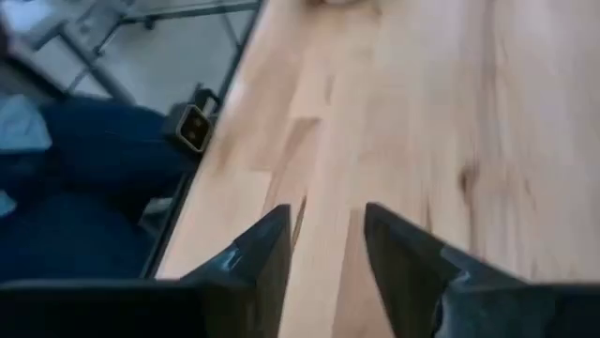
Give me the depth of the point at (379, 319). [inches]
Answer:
9.2 inches
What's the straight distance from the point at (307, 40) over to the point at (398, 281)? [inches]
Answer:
15.5 inches
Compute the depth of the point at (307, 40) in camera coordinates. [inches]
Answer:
16.4 inches
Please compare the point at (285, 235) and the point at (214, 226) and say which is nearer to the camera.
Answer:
the point at (285, 235)
